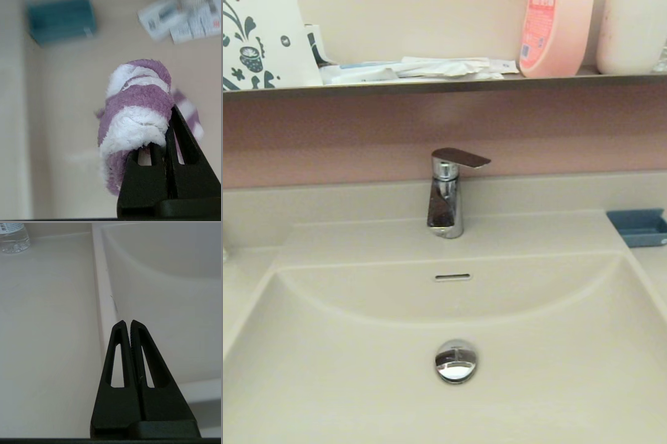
Question: Guess how far pixel 65,145 is from the lens. No need to be exact.
Answer: 36 centimeters

Question: Guess how far the counter at pixel 68,122 is from the lens. No need to be exact.
Answer: 37 centimeters

Question: Guess how far pixel 184,77 is from the lens. No need to be exact.
Answer: 35 centimeters

Question: Guess how far pixel 94,211 is from the lens. No need to be exact.
Answer: 32 centimeters

